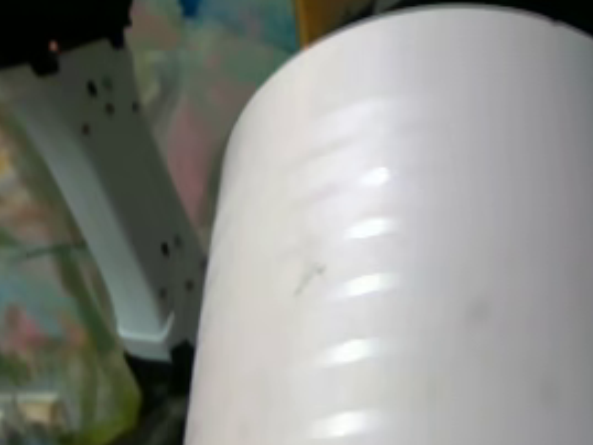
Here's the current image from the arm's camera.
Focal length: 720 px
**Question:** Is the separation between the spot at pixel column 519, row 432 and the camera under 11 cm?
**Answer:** yes

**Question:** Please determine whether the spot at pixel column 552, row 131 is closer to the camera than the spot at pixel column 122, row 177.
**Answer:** yes

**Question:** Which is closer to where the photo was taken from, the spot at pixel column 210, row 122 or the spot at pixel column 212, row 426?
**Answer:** spot at pixel column 212, row 426

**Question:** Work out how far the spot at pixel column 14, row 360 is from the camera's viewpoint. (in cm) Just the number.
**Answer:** 145.3

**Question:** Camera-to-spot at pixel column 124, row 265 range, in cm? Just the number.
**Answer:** 46.5

